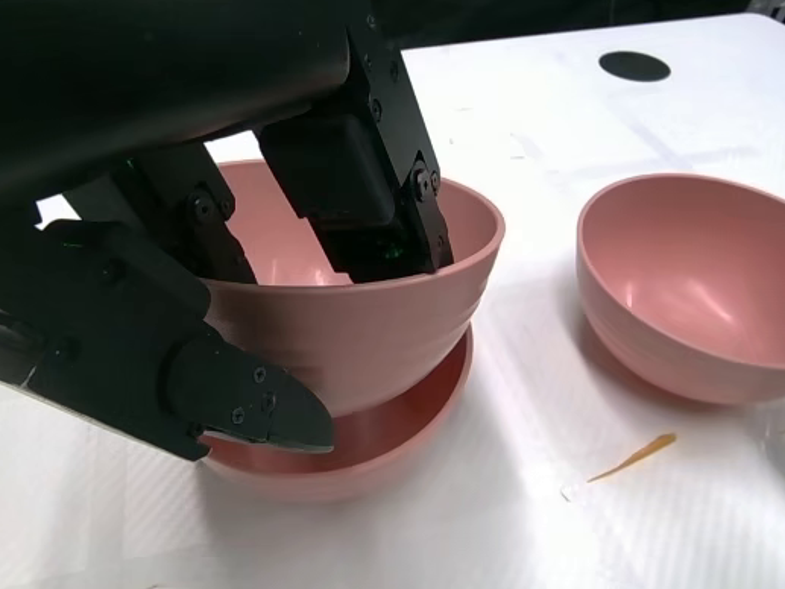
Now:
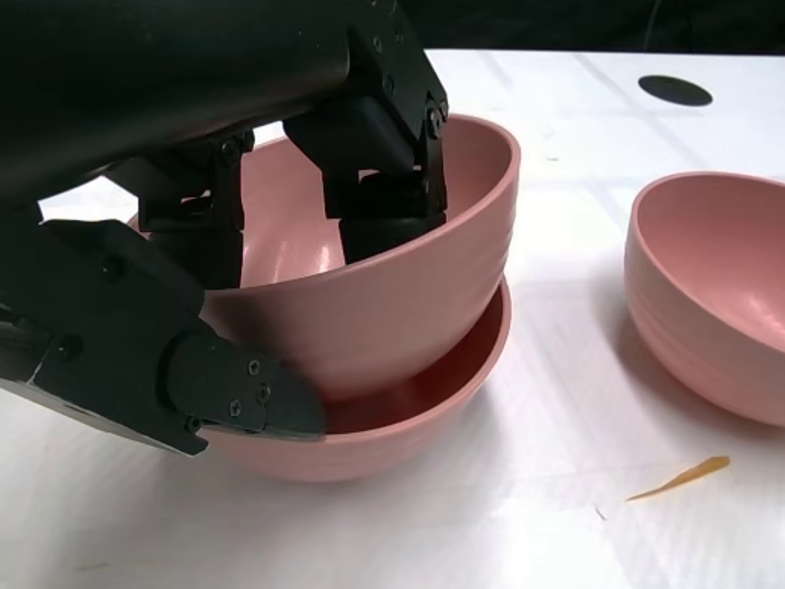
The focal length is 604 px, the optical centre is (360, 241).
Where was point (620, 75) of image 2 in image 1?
[582, 55]
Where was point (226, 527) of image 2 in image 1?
[253, 543]
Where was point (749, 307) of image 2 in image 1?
[697, 290]
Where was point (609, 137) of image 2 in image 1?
[572, 125]
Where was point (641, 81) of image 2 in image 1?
[602, 59]
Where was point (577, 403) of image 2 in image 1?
[544, 398]
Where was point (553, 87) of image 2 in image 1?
[517, 76]
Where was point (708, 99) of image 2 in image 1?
[666, 72]
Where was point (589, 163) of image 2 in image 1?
[553, 155]
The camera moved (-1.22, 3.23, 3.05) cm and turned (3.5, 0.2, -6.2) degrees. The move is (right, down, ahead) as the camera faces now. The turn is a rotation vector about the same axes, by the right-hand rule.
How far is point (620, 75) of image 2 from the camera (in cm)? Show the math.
Same point in image 1: (582, 55)
Lens distortion: small
Without the rotation = (582, 55) rotated by (-3.5, -0.2, 6.2) degrees = (593, 119)
Disparity in y = 119 - 75 = 44 px
Pixels from centre = 119 - 241 = -122 px
Depth = (focal length × move down - pixels from centre × move ahead) / disparity = (604 × 3.23 - (-122) × 3.05) / 44 = (1950.92 - (-372.1)) / 44 = 2323.02 / 44 = 52.8 cm
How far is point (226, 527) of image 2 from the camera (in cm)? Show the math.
Same point in image 1: (253, 543)
Lens distortion: small
Without the rotation = (253, 543) rotated by (-3.5, -0.2, 6.2) degrees = (212, 577)
Disparity in y = 577 - 527 = 50 px
Pixels from centre = 577 - 241 = 336 px
Depth = (focal length × move down - pixels from centre × move ahead) / disparity = (604 × 3.23 - 336 × 3.05) / 50 = (1950.92 - 1024.8) / 50 = 926.12 / 50 = 18.5 cm
